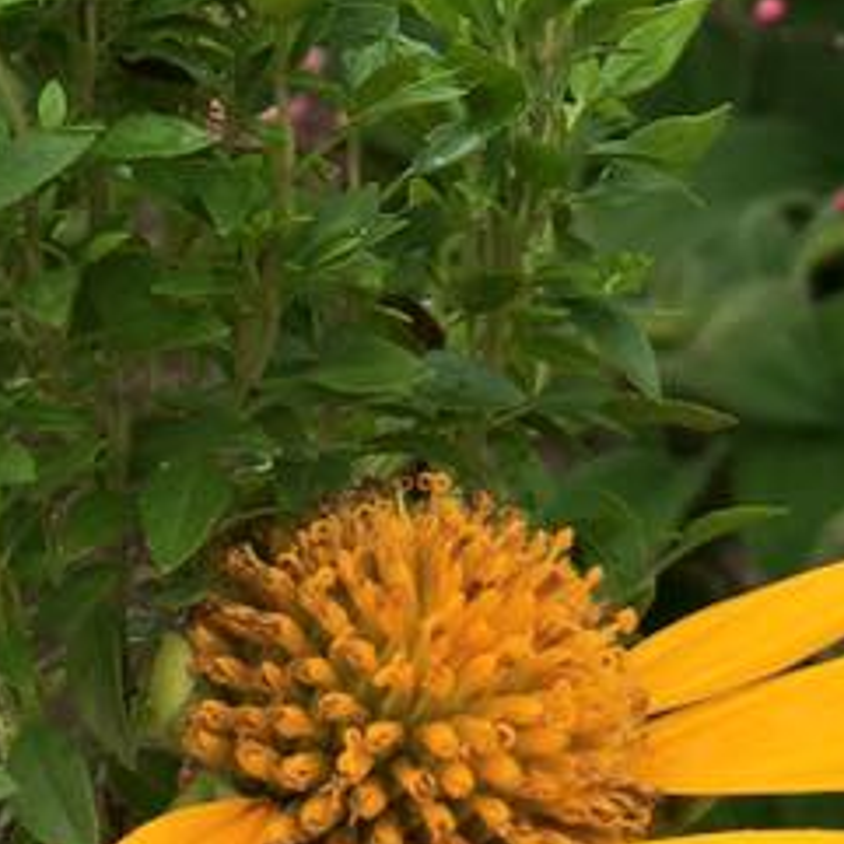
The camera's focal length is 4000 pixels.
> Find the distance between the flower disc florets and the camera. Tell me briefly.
Approximately 23.3 cm.
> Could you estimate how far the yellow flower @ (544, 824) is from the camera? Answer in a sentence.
The yellow flower @ (544, 824) sits about 23.5 cm away.
